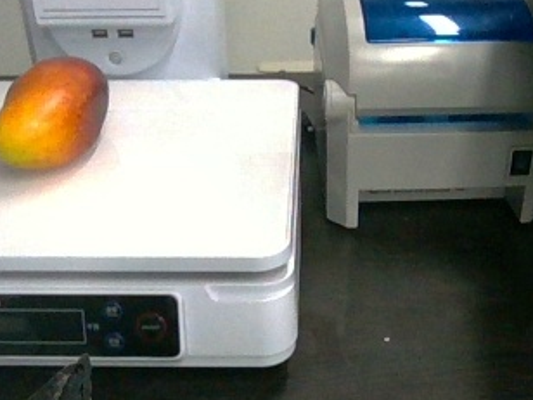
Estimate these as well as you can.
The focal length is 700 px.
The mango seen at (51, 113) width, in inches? Approximately 2.4 in.
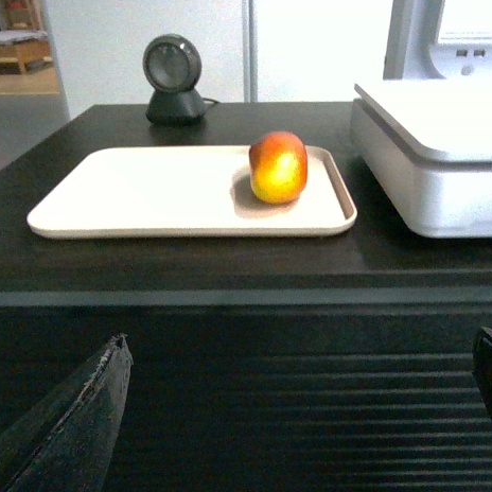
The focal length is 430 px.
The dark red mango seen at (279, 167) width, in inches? Approximately 2.2 in.
